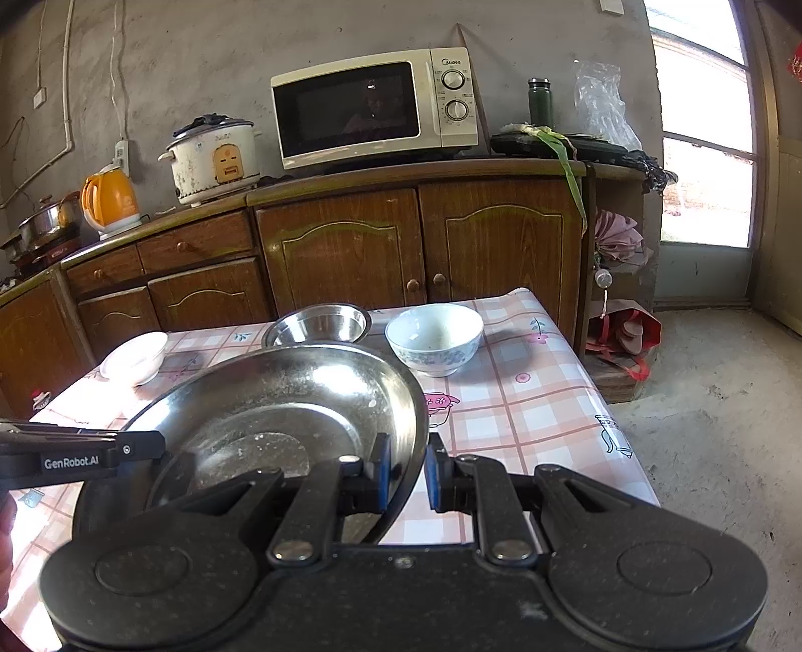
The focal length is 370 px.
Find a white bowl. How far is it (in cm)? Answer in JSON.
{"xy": [432, 338], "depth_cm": 54.9}
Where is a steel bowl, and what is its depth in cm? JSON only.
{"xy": [324, 322], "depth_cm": 60.6}
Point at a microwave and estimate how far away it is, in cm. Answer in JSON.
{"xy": [388, 103], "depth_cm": 71.0}
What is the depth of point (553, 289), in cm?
84.1
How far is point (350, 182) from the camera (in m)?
0.736
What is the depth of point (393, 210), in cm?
77.1
